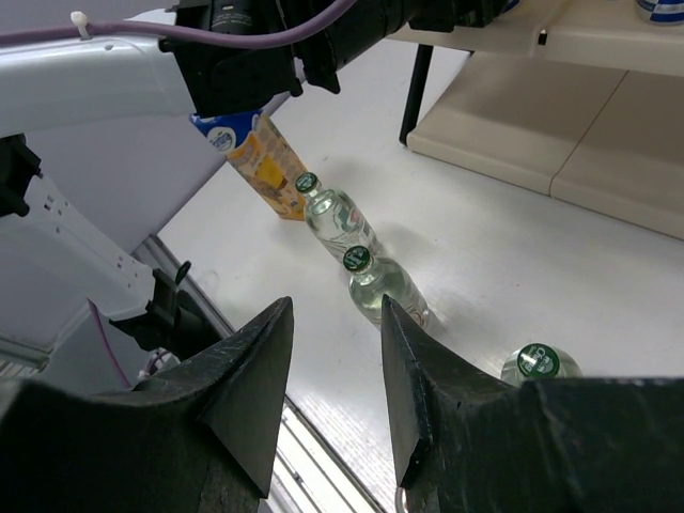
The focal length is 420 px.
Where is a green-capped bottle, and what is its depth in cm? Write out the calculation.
Pixel: (336, 219)
Edges: (313, 233), (354, 203)
Size in the image = √((354 − 313)² + (233 − 203)²) = 51 px
Real size ≈ 6.1 cm
Depth = focal length × real size ÷ size in the image = 420 × 6.1 ÷ 51 = 50.2 cm
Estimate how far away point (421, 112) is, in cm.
69.5
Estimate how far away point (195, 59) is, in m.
0.27
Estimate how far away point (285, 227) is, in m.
0.70
